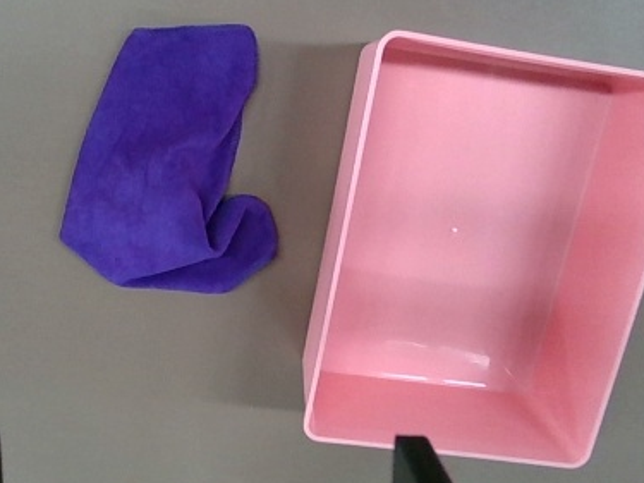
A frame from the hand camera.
the fabric at pixel x=150, y=215 left-right offset relative to the gripper:
0.07 m left
remaining gripper advance to the fabric at pixel x=150, y=215:
0.40 m
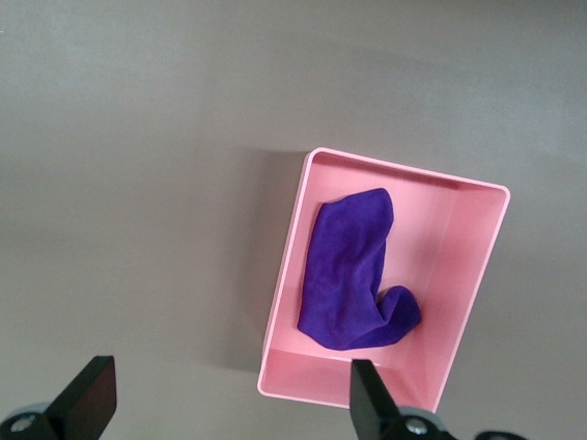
the fabric at pixel x=342, y=318 left-right offset relative to the gripper:
0.13 m right
remaining gripper advance to the fabric at pixel x=342, y=318:
0.39 m
